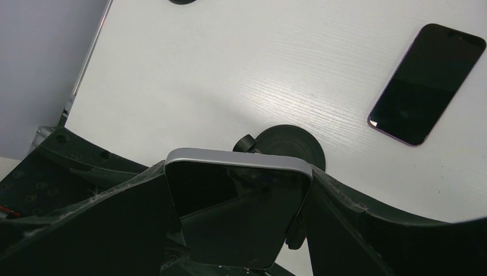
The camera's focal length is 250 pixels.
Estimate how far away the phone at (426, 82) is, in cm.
29.4
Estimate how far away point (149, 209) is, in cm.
10.1
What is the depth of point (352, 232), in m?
0.077
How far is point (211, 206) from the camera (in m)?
0.128
